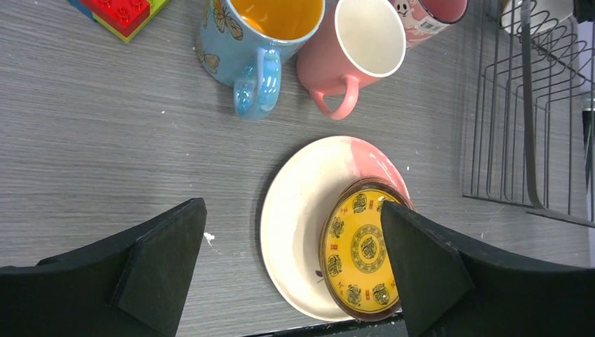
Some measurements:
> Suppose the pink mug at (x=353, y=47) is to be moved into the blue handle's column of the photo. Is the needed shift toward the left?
yes
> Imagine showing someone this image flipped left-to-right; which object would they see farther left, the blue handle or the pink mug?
the pink mug
